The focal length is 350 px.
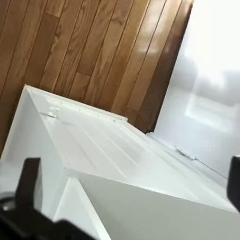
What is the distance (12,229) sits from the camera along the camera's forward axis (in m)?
0.100

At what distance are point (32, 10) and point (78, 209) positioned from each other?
902mm

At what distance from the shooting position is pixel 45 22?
1.136 m

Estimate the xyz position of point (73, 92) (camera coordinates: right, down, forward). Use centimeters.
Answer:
(-16.8, -9.9, 124.0)

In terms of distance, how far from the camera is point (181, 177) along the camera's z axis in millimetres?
732

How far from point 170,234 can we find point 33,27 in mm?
856

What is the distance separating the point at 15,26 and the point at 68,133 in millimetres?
567

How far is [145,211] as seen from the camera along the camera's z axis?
18.96 inches

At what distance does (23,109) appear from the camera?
1011 mm

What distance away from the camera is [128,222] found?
477 mm

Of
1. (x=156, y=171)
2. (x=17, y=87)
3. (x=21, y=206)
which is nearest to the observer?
(x=21, y=206)

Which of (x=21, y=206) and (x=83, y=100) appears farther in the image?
(x=83, y=100)

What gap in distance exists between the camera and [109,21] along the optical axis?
122.3 cm

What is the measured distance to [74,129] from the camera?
0.778 metres

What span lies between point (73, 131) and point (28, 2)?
0.572 metres

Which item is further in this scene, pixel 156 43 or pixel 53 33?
pixel 156 43

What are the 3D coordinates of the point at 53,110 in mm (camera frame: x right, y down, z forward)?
(-179, -26, 922)
